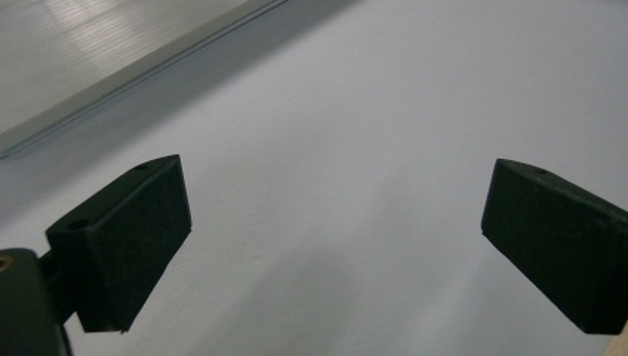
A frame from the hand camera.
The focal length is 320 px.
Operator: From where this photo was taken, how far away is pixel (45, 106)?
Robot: 18.1cm.
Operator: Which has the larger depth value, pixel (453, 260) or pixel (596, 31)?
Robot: Pixel (596, 31).
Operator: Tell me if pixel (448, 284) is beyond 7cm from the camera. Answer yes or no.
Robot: Yes.
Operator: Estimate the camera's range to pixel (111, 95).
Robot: 20.1cm.
